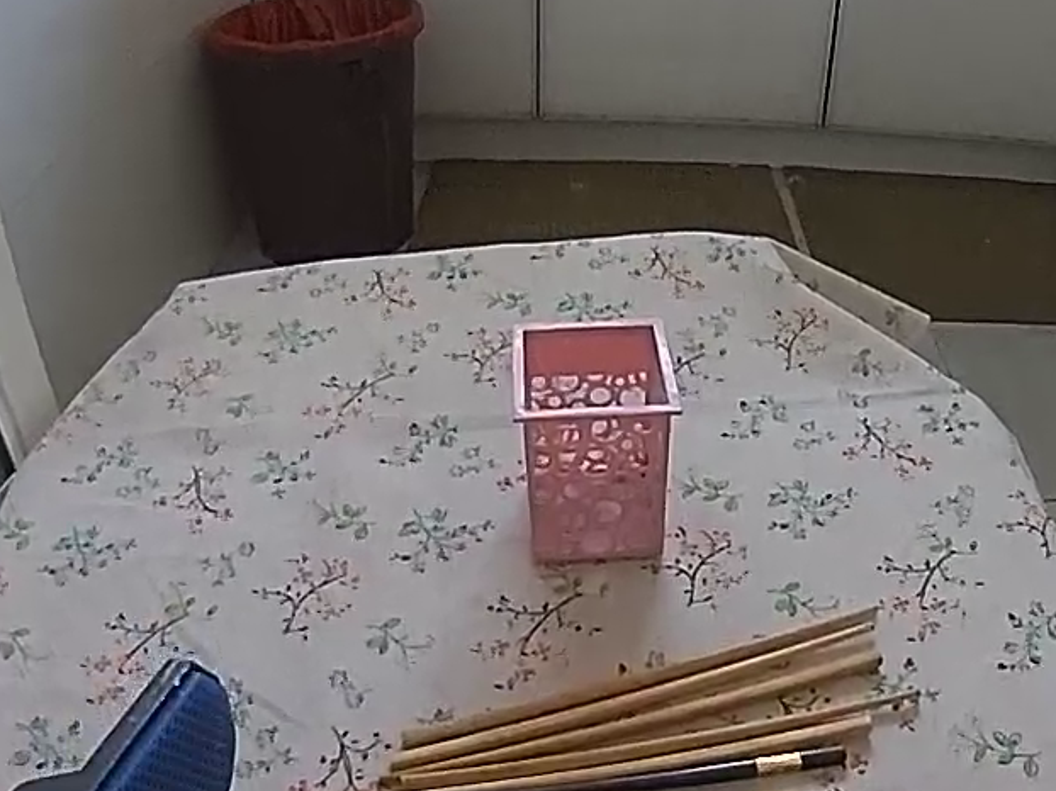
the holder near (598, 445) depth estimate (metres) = 0.489
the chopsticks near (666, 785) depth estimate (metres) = 0.427
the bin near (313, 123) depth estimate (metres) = 1.116
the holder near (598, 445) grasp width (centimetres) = 6.9
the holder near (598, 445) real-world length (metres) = 0.124
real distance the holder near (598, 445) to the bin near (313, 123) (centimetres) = 79.4
